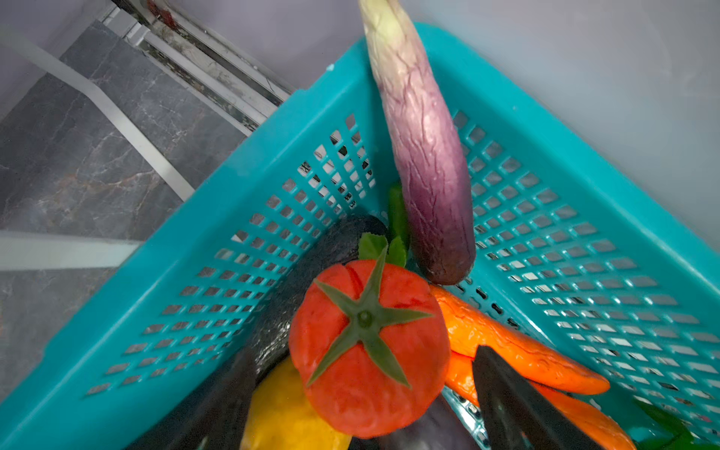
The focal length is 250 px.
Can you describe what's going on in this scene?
A camera looks down past two dark gripper fingers, with a bright red tomato between them. Around it are other colourful pieces of produce in a container with slotted sides. A grey floor with pale veins shows at the left.

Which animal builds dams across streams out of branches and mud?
Beavers build dams out of branches and mud.

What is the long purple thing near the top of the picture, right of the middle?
It looks like an eggplant with a pale top end.

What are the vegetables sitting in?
A teal plastic basket

How far off is the red tomato seen at [366, 347] from whoever took this picture, in m? Reply in plain English.
0.102 metres.

